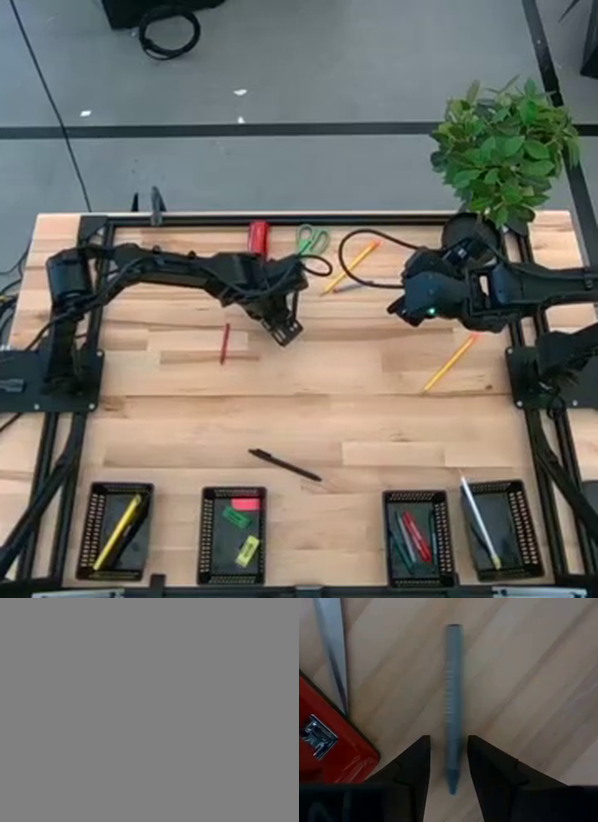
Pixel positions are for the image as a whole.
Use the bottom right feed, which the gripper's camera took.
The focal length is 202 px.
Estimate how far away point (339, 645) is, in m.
0.103
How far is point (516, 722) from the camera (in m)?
0.107
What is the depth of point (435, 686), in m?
0.106
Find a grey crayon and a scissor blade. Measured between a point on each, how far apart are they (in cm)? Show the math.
Grey crayon: at (451, 691), depth ≈ 10.5 cm
Scissor blade: at (334, 648), depth ≈ 10.3 cm
Difference in the image plane ≈ 6.4 cm
Depth difference = 10.5 - 10.3 = 0.2 cm
Distance = √(difference in the image plane² + depth difference²) = √(6.4² + 0.2²) = 6.4 cm
